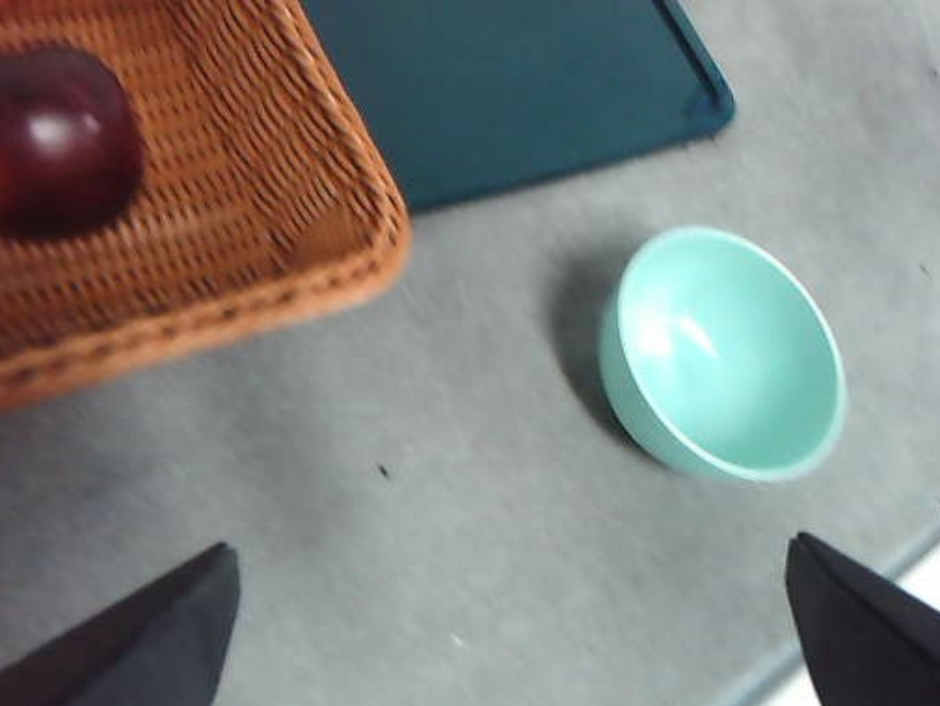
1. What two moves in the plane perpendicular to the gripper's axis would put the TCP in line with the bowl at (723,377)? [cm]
Move 10.5 centimeters to the right and 8.9 centimeters down.
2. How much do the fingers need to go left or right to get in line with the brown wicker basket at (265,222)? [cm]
Something like 10.7 centimeters to the left.
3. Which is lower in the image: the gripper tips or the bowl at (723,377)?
In the image, the gripper tips appear lower than the bowl at (723,377).
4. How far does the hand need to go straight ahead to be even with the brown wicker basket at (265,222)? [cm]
I'd say 25.0 centimeters.
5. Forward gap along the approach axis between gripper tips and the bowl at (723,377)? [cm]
About 29.7 centimeters along the axis.
